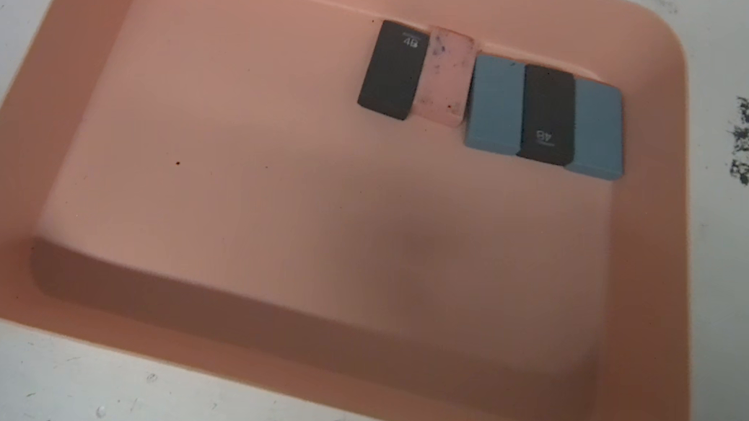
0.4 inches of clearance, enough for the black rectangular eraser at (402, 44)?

Nope.

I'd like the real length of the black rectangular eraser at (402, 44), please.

About 1.8 inches.

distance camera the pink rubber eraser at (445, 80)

About 9.3 inches.

